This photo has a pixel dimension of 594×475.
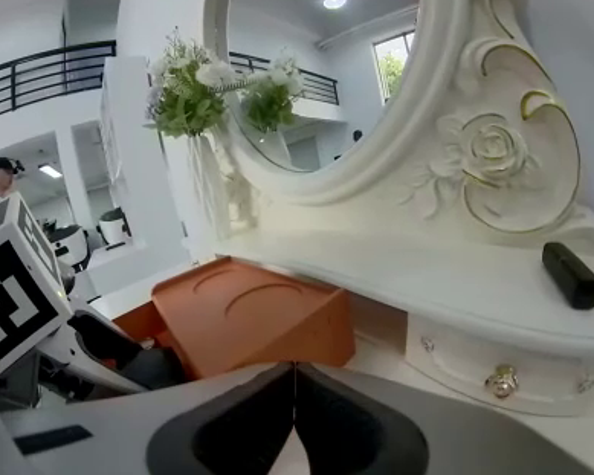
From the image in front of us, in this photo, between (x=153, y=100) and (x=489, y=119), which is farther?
(x=153, y=100)

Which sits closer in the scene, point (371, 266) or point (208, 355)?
point (208, 355)

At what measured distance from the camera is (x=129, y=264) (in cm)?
111.6

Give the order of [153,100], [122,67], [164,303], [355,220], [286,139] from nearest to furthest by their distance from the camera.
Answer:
1. [164,303]
2. [355,220]
3. [153,100]
4. [286,139]
5. [122,67]

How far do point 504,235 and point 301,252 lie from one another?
0.764 ft

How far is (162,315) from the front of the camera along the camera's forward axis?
9.35 inches

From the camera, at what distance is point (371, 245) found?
277mm

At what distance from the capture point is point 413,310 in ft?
0.494

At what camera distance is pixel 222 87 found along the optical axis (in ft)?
1.184

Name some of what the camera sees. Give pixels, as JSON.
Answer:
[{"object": "big white oval mirror", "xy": [312, 25]}, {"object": "knob", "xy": [501, 382]}]

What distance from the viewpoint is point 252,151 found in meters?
0.447

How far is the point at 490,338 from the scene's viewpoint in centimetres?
10.8

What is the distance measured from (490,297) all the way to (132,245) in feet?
5.541

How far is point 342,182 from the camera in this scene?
30.3 cm

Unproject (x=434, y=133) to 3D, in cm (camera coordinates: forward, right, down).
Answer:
(21.0, 14.2, -11.0)

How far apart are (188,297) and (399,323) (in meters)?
0.249

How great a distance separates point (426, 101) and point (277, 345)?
260 mm

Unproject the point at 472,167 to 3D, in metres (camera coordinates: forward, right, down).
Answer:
(0.178, 0.161, -0.067)
